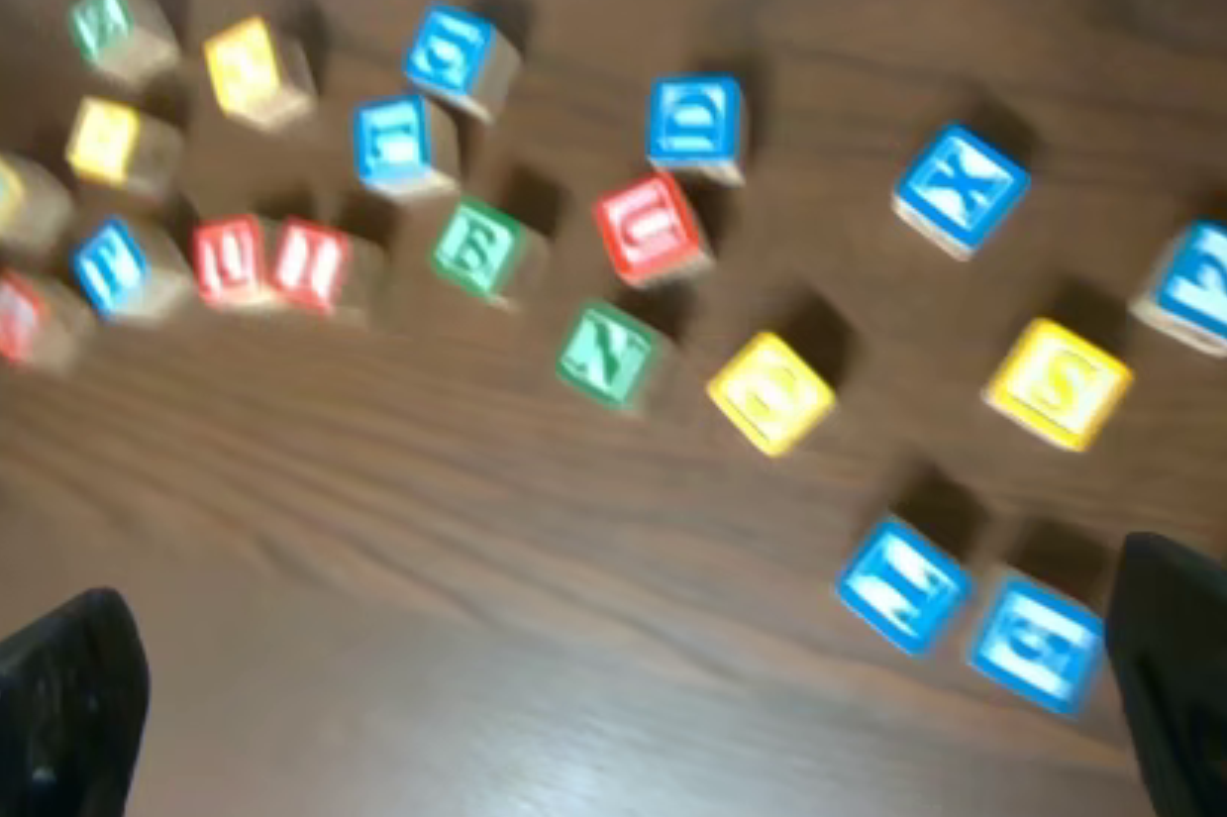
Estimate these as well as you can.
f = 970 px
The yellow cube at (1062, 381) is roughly 3.2cm across.
